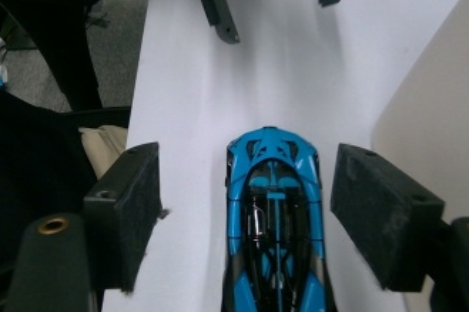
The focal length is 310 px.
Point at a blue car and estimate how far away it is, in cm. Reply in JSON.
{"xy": [275, 278], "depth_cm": 18.4}
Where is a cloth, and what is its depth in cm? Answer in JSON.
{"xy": [104, 140], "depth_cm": 38.0}
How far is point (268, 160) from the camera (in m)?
0.223
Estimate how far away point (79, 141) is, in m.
0.369
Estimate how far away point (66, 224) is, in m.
0.065
